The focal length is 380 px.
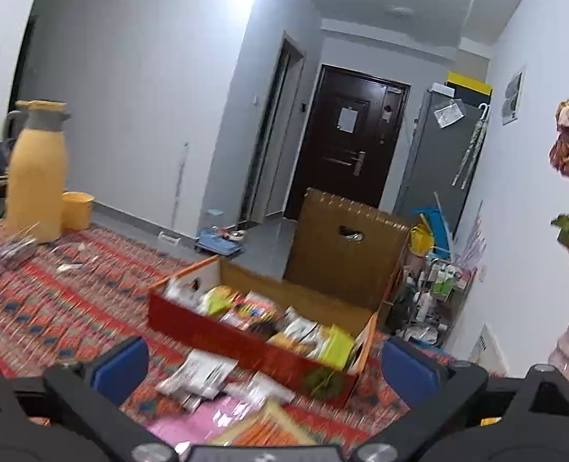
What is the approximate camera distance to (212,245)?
122.21 inches

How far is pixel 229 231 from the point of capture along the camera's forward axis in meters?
3.516

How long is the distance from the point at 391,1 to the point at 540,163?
9.414ft

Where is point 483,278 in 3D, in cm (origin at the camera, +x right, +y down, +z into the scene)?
(101.9, 22.9, 176.6)

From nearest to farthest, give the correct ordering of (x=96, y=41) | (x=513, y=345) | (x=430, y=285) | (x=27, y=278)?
(x=27, y=278)
(x=513, y=345)
(x=430, y=285)
(x=96, y=41)

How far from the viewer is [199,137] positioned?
9.862 ft

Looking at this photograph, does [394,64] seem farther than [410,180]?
Yes

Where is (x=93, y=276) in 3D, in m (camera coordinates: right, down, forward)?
(-0.368, 0.085, 0.674)

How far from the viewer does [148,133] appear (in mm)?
3137

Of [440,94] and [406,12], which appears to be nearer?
[440,94]

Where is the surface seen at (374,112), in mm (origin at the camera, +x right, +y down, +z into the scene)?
(1174, -1532, 4722)

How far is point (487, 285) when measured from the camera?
5.430 ft

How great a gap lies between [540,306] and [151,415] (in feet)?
3.753

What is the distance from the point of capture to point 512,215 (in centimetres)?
158.3

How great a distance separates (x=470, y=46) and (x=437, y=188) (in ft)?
5.379

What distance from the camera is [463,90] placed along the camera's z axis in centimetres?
285.3

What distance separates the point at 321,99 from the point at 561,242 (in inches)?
184.71

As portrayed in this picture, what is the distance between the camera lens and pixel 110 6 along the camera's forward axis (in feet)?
10.069

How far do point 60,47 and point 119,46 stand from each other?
953 mm

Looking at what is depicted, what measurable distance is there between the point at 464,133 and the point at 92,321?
119.53 inches

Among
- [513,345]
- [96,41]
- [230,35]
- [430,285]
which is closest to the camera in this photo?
[513,345]

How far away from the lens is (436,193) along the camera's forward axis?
2.973 metres

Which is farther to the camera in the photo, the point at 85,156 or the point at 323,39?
the point at 323,39
